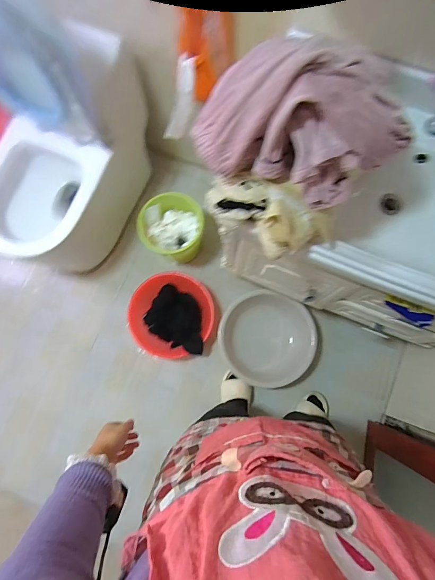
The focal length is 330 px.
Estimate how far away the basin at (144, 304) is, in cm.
136.3
